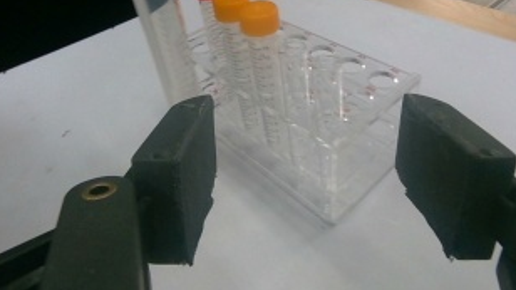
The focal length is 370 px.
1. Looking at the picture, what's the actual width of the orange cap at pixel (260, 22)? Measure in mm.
20
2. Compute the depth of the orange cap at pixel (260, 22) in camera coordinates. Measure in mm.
183
